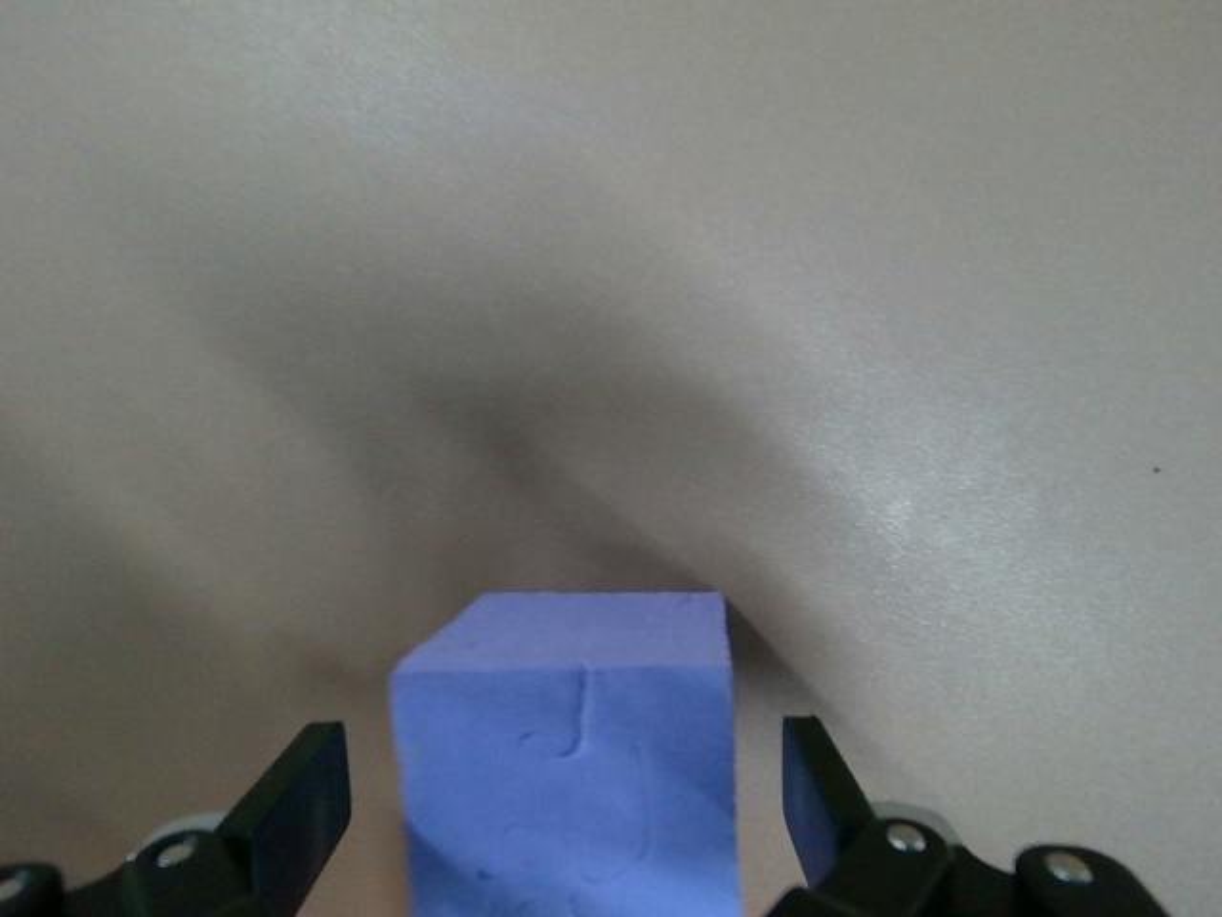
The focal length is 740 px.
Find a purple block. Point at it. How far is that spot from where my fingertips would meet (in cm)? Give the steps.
Where the fingertips would meet: pixel (566, 730), depth ≈ 16.4 cm
Purple block: pixel (566, 721), depth ≈ 12.5 cm
Forward = object depth - fingertip depth = 12.5 - 16.4 = -3.9 cm
Right of the fingertips ≈ 0.2 cm
Down from the fingertips ≈ -1.6 cm
Straight-line distance = √(forward² + right² + down²) = √((-3.9)² + 0.2² + (-1.6)²) = 4.2 cm
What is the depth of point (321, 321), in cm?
19.1
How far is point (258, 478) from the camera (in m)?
0.20
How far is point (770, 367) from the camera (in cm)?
17.8
